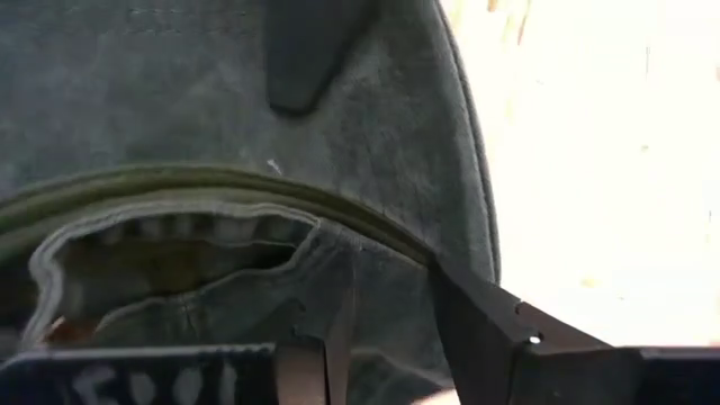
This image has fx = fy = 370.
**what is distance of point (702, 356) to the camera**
3.6 cm

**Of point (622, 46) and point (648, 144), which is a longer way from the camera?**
point (622, 46)

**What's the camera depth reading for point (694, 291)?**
28.6 cm

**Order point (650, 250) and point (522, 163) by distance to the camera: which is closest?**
point (650, 250)

